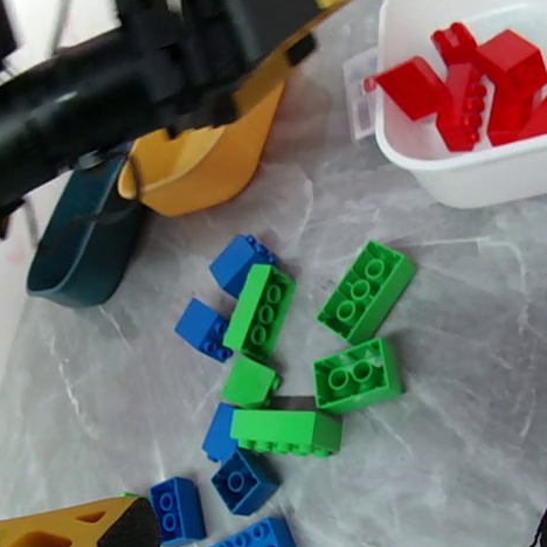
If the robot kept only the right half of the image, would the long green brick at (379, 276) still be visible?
yes
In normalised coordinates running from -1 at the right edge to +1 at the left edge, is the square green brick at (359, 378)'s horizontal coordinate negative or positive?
negative
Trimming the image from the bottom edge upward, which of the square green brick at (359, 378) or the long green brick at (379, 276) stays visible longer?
the long green brick
